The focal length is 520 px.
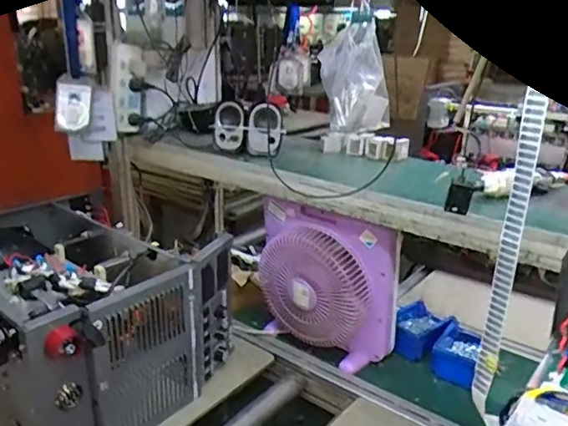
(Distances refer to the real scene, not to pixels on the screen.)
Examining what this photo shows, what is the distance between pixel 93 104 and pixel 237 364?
1.996 feet

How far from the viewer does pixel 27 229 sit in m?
1.151

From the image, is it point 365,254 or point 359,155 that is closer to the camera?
point 365,254

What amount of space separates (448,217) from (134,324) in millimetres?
536

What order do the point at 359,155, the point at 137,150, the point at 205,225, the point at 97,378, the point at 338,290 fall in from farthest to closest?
the point at 205,225, the point at 137,150, the point at 359,155, the point at 338,290, the point at 97,378

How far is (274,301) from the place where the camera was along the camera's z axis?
1149 millimetres

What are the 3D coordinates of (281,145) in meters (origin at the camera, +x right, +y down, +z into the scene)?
(-0.006, -0.147, 1.131)

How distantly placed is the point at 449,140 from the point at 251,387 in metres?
0.864

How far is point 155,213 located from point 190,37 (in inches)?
23.21

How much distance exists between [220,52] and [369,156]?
0.545 meters

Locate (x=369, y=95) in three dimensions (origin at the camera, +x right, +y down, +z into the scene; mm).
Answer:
(199, -273, 1205)

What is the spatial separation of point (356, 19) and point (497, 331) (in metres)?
0.741

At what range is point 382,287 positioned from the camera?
3.294 ft

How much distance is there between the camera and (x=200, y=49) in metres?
1.323

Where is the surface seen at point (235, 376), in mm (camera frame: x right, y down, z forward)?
(-99, 337, 1068)

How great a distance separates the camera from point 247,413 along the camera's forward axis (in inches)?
39.11

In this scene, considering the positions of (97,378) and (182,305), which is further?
(182,305)

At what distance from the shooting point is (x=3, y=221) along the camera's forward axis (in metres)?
1.124

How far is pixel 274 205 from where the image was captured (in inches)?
41.73

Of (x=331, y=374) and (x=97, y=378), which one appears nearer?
(x=97, y=378)

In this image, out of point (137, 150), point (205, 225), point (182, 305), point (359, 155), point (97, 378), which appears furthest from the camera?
point (205, 225)

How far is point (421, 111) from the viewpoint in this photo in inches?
55.46

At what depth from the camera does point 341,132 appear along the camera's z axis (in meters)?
1.203
